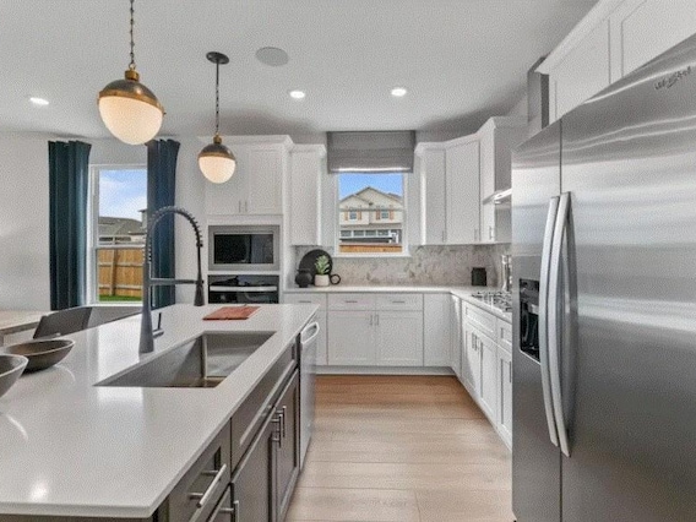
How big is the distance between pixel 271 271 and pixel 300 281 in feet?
1.29

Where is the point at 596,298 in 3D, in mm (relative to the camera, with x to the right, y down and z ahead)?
(712, 107, 1088)

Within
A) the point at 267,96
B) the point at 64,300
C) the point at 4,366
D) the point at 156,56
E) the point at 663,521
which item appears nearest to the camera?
the point at 663,521

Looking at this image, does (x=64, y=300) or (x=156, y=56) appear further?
(x=64, y=300)

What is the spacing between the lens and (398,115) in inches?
158

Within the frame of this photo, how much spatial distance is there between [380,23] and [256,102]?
64.6 inches

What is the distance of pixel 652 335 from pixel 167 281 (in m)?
1.66

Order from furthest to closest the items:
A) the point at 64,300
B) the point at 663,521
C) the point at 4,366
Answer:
the point at 64,300
the point at 4,366
the point at 663,521

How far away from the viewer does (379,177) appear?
473 cm

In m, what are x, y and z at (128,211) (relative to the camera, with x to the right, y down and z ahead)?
(-2.74, -0.62, 4.83)

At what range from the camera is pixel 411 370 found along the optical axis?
13.5 feet

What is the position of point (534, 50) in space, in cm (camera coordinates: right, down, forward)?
(134, -151, 273)

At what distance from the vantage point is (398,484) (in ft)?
7.12

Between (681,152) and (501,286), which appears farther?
(501,286)

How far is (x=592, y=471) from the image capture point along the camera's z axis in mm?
1137

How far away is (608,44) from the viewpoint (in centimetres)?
165

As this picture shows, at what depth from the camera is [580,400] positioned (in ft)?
3.84

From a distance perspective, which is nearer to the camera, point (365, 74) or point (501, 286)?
point (365, 74)

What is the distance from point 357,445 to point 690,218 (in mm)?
2346

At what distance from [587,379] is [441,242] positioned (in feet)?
10.3

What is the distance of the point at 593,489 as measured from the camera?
44.7 inches

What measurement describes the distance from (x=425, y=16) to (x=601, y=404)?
7.59 feet

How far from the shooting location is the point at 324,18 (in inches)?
93.8
